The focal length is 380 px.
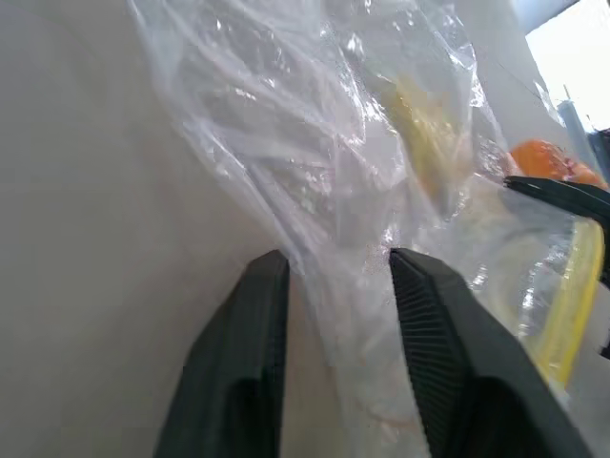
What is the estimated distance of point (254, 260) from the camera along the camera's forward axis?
9.1 cm

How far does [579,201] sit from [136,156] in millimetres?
201

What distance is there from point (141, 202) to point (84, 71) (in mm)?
35

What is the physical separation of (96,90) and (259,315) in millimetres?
67

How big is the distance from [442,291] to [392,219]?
0.060 metres

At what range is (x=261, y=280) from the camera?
0.273 ft

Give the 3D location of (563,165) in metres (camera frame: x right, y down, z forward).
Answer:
(0.162, -0.041, 0.231)

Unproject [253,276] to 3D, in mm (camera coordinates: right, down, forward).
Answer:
(-11, 10, 85)

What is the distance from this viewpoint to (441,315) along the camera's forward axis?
0.070 m

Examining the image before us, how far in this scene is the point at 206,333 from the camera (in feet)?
0.239

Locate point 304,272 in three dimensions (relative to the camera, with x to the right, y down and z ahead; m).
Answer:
(0.000, 0.011, 0.101)

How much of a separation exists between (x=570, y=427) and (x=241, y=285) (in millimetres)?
64

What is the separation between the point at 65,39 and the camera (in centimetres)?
8.9

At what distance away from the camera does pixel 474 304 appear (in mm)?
71

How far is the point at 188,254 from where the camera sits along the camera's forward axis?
91 mm

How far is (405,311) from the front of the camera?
0.087 m

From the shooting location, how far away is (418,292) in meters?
0.080
